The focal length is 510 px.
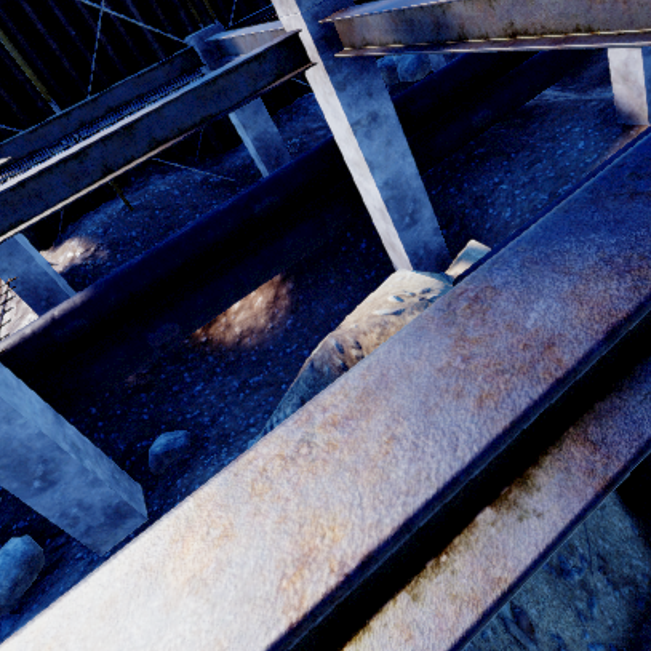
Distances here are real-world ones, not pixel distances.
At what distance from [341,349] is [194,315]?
207 inches

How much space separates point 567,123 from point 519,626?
346 inches

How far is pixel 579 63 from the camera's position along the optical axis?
913cm

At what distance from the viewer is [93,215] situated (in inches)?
522

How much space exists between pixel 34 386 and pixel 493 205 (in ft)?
24.9

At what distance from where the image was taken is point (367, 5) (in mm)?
4481

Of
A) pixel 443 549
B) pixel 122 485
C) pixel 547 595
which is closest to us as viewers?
pixel 443 549

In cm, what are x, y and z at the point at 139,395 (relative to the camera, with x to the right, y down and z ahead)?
(-309, 111, 928)

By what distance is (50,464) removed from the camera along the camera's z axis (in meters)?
5.81

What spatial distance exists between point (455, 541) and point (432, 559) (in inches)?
2.2

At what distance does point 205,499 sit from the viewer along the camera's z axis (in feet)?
3.10

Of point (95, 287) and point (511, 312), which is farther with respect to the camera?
point (95, 287)

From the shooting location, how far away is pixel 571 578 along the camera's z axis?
3410 millimetres

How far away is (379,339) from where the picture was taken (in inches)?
126

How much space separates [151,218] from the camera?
1229 centimetres

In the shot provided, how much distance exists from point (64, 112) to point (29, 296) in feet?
10.9

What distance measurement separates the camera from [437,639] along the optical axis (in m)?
0.96

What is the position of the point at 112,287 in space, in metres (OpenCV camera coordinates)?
(-3.02, -0.61, 7.72)

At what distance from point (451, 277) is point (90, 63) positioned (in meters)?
11.1

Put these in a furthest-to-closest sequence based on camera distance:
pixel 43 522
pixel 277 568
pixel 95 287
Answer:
pixel 43 522, pixel 95 287, pixel 277 568

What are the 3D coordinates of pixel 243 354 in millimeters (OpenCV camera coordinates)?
(-1423, 452, 9589)
